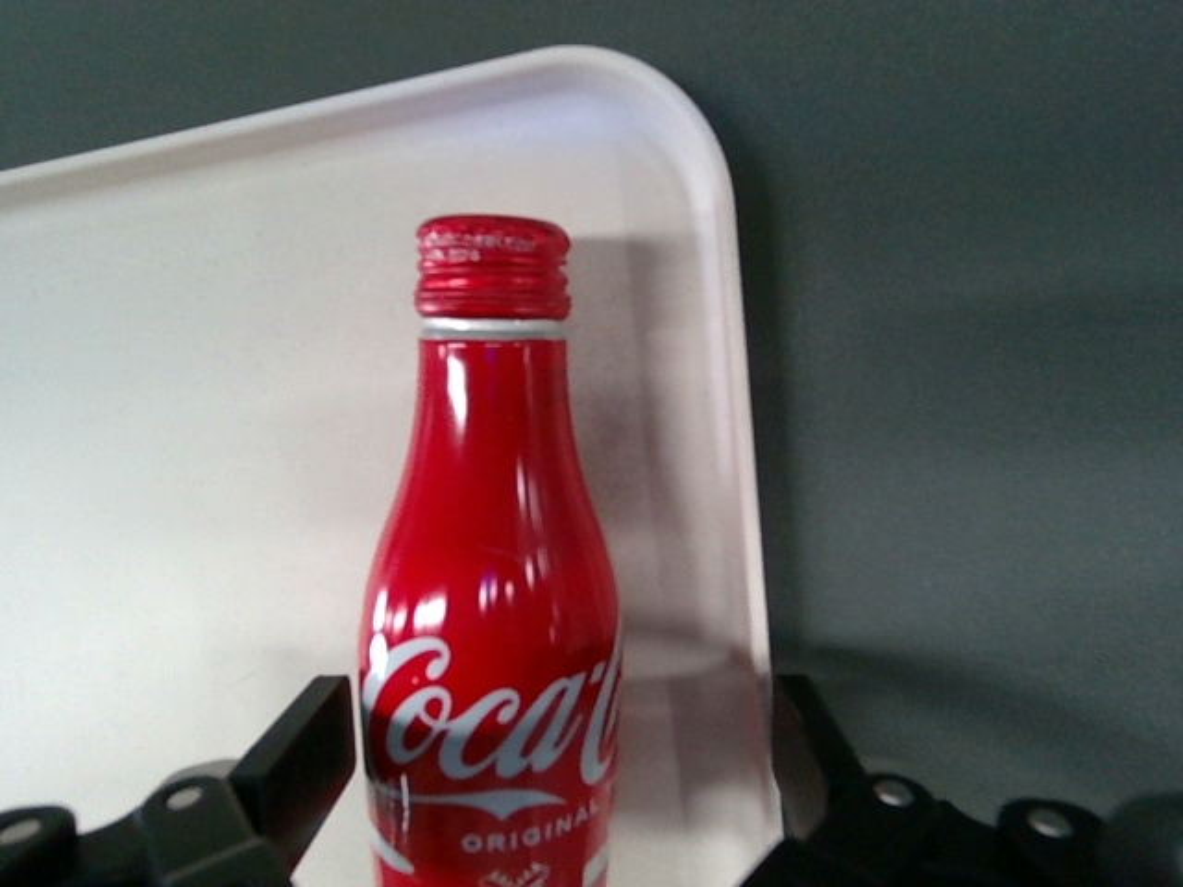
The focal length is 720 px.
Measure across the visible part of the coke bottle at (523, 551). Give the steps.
True size ≈ 4.4 cm
Edge pixels: (378, 551), (605, 551)
Size in pixels = 605 - 378 = 227 px
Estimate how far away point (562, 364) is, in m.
0.139
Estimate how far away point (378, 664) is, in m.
0.131
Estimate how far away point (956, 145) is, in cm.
14.2
